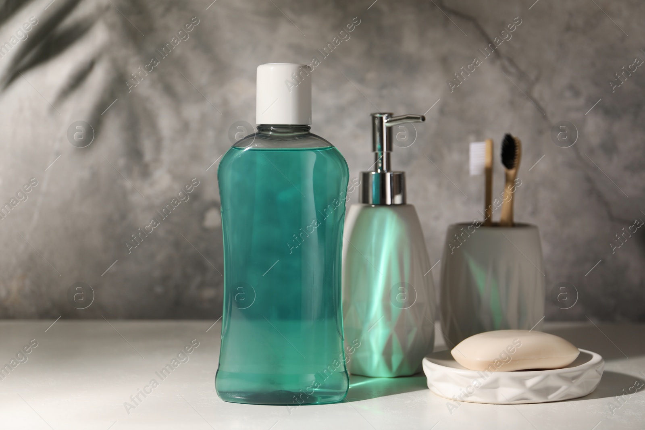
Query: is the white soap dish at (x=513, y=380) further away than 20in from cam
(1) Yes
(2) No
Result: (1)
Query: Who is nearer to the camera, the toothbrush holder cup at (x=491, y=280) or the spot at (x=182, y=144)?
(1) the toothbrush holder cup at (x=491, y=280)
(2) the spot at (x=182, y=144)
Result: (1)
Query: How much distance separates the camera from the soap dispenser at (x=387, y=269)?
(1) 26.8in
(2) 12.9in
(3) 55.6in
Result: (1)
Query: How much more remote from the camera is the bamboo toothbrush at (x=511, y=175) than the mouthwash bottle at (x=282, y=254)?
(1) 7.1in
(2) 4.2in
(3) 12.0in
Result: (2)
Query: How far from the camera would you say the spot at (x=446, y=79) is?
(1) 24.0in
(2) 33.8in
Result: (2)
Query: The dispenser nozzle at (x=383, y=173): more than 60in from the lens or not?
(1) No
(2) Yes
Result: (1)
